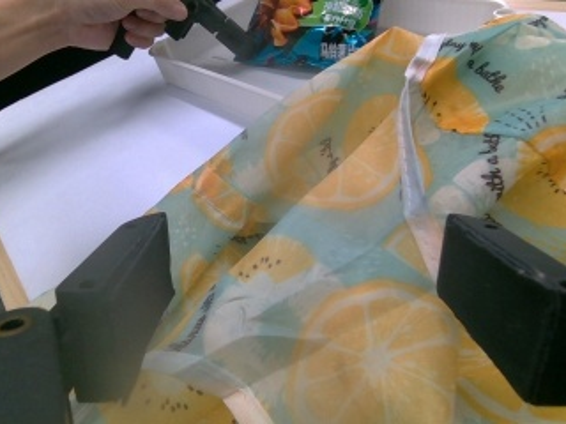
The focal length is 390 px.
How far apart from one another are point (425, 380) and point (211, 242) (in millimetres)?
105

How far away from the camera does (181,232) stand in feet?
0.566

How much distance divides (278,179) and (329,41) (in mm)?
238

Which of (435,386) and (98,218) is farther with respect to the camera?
(98,218)

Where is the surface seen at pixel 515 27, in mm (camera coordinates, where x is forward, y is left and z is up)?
(148, -88, 70)

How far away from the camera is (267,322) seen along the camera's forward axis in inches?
4.42

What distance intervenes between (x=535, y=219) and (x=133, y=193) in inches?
10.83

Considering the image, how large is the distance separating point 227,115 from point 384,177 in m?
0.261

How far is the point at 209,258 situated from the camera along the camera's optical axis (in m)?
0.171

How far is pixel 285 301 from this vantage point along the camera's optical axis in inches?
4.51

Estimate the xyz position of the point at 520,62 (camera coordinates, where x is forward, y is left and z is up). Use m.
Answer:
(0.140, -0.085, 0.054)

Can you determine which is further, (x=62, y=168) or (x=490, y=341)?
(x=62, y=168)

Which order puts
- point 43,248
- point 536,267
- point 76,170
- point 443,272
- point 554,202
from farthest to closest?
point 76,170
point 43,248
point 554,202
point 443,272
point 536,267

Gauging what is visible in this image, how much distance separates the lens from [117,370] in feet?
0.228

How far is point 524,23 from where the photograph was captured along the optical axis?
150mm

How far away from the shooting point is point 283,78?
390 millimetres

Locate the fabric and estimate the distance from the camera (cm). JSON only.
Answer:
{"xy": [390, 230], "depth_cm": 12.1}

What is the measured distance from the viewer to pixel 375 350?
10.4cm
